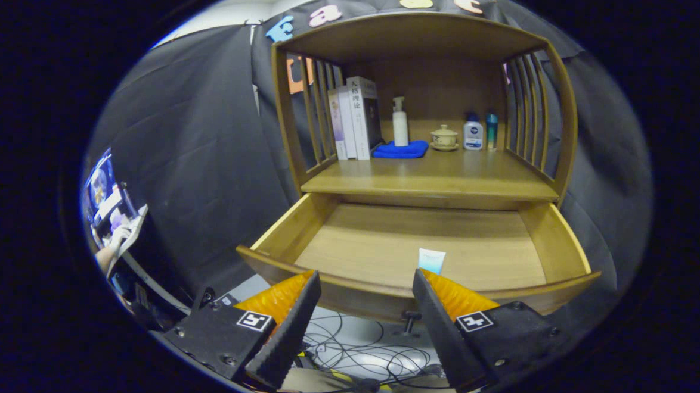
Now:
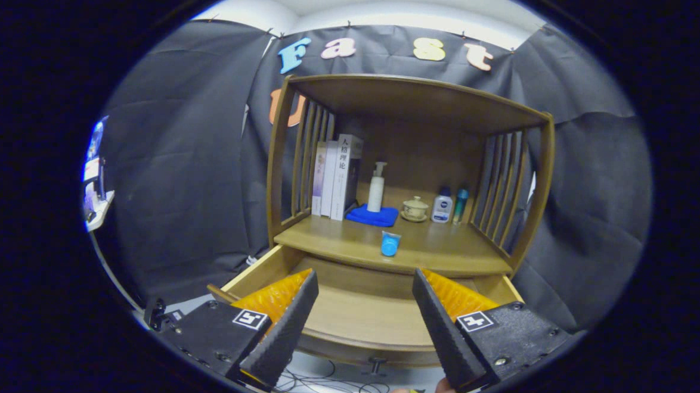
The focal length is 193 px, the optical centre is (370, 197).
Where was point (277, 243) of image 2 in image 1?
[305, 192]
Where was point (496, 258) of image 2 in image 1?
[540, 183]
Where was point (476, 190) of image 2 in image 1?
[505, 114]
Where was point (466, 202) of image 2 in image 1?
[497, 126]
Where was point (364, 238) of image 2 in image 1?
[396, 171]
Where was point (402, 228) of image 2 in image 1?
[435, 159]
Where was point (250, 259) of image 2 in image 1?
hidden
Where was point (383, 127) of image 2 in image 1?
[392, 66]
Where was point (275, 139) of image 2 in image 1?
[279, 97]
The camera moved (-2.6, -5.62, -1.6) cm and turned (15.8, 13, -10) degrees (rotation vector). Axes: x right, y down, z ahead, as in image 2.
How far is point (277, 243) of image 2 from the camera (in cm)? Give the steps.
In image 1: (305, 192)
Lens distortion: too large to triangulate
Estimated depth ≈ 37.3 cm
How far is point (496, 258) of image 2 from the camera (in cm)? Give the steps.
In image 1: (540, 183)
Lens distortion: too large to triangulate
Estimated depth ≈ 36.5 cm
